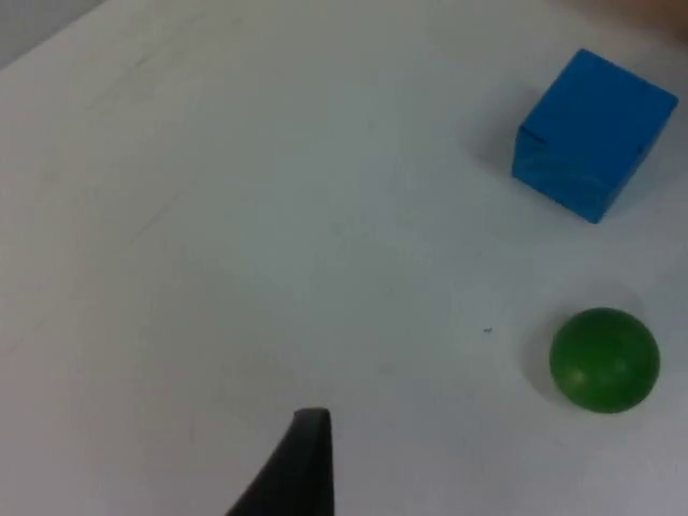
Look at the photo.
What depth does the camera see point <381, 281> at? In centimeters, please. It's roughly 33.1cm from the lens.
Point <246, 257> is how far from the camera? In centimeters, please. 34.9cm, roughly.
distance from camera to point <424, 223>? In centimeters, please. Somewhere near 33.8cm.
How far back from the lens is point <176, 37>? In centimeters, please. About 40.5cm from the camera.
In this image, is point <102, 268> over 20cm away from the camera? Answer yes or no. yes
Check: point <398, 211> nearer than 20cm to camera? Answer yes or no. no
